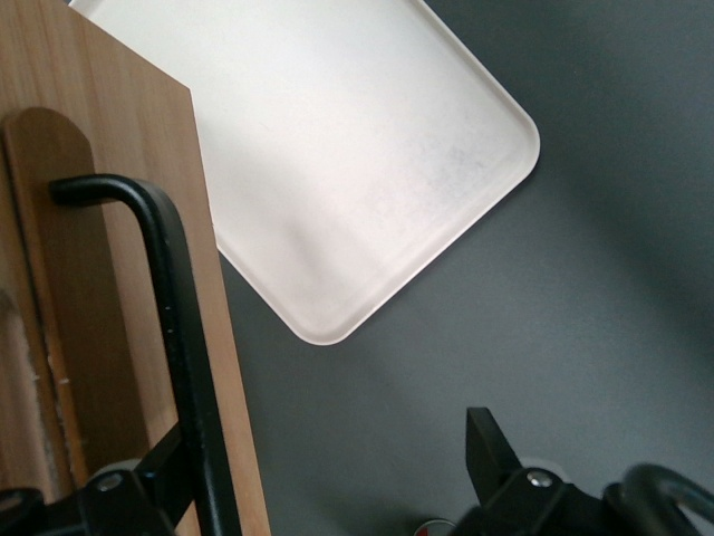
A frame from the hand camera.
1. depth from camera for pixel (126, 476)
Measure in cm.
9.8 cm
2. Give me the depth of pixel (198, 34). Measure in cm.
37.6 cm
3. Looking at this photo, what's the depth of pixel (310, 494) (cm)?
41.5 cm
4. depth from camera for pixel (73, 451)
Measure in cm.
11.8 cm
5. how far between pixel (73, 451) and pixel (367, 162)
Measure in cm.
30.4 cm
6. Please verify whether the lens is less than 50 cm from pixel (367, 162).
Yes
